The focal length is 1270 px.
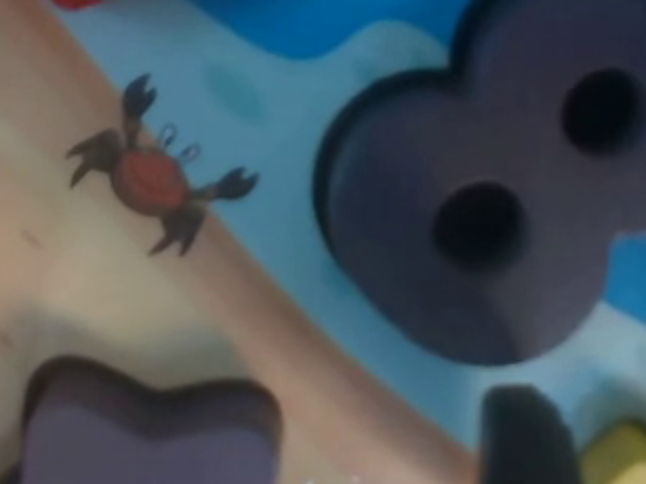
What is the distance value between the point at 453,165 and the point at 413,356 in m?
0.02

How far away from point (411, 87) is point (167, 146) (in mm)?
24

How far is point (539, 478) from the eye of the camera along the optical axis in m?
0.09

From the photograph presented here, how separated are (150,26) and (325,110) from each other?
1.8 cm

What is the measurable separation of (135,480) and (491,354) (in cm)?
3.6

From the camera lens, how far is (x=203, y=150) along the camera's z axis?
12.0 cm

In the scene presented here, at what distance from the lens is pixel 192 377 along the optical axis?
0.13 m

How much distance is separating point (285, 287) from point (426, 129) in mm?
22

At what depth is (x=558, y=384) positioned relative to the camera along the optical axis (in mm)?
127

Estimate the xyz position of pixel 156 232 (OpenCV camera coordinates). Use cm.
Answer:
(-1.6, -0.1, 12.2)

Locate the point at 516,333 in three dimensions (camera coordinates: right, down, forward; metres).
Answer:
(0.018, 0.009, 0.119)

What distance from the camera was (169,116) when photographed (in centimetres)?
11.9

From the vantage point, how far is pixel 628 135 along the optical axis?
0.12 m

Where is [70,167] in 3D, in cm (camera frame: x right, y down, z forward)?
(-2.4, -0.7, 12.0)

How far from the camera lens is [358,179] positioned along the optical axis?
0.12m

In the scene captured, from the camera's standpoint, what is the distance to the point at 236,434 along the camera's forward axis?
122mm

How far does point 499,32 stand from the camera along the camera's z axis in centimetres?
11.2
